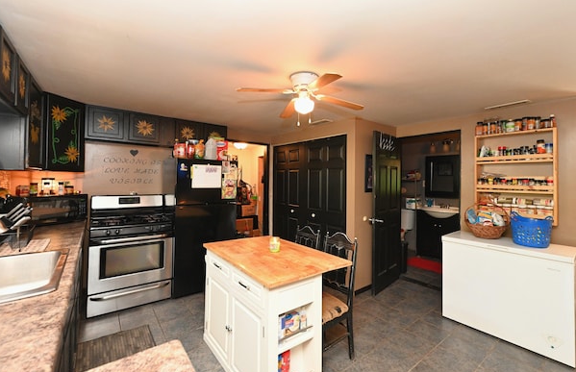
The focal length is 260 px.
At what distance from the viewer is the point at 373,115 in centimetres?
331

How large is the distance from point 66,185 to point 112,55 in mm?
2007

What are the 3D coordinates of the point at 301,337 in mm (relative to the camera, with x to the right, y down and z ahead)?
(86, 994, 1725)

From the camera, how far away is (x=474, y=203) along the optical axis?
3.18 metres

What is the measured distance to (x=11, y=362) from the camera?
73 centimetres

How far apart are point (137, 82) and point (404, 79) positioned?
7.36 feet

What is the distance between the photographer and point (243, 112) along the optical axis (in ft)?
10.4

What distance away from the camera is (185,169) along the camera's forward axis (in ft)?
10.4

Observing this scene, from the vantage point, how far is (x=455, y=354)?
2309 mm

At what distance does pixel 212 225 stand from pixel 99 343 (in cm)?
156

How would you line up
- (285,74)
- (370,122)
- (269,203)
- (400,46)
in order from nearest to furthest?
1. (400,46)
2. (285,74)
3. (370,122)
4. (269,203)

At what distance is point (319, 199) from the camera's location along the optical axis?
3.91m

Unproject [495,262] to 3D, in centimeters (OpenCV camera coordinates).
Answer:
(201, 74, 257)

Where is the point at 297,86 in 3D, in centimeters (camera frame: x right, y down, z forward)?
(7, -77, 200)

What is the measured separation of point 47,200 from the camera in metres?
2.61

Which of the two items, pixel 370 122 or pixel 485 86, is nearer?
pixel 485 86

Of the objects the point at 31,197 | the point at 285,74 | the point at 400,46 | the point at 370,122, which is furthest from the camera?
the point at 370,122

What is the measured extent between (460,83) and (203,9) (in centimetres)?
207

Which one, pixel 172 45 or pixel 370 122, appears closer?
pixel 172 45

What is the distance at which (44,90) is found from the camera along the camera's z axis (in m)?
2.44

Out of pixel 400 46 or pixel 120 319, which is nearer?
pixel 400 46

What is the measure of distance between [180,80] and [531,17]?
2295mm

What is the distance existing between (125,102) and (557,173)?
4.52m
